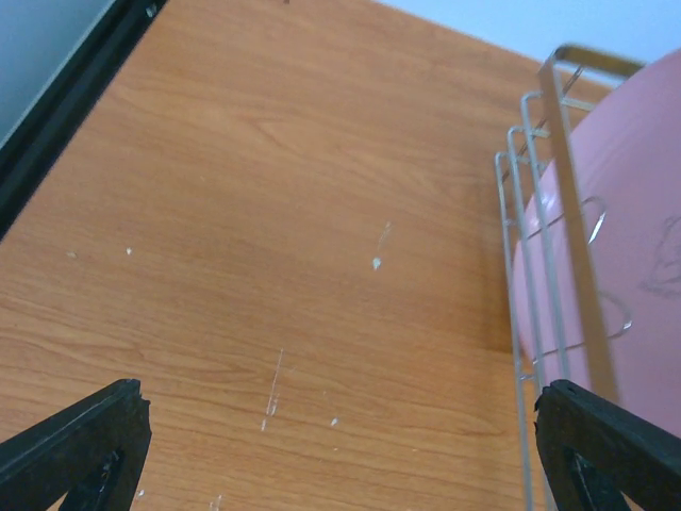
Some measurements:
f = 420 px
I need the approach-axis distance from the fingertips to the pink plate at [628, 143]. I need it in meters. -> Roughly 0.172 m ahead of the tips.
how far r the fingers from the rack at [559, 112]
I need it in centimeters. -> 21.8 cm away.
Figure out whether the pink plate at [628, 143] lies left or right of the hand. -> That's right.
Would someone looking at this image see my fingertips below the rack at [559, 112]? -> Yes.
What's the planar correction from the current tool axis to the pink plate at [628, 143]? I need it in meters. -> Go 0.164 m to the right and 0.032 m up.
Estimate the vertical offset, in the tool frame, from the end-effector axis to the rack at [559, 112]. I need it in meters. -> The up/down offset of the rack at [559, 112] from the tool axis, in gripper coordinates, is 0.048 m up.
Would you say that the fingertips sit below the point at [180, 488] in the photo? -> No.
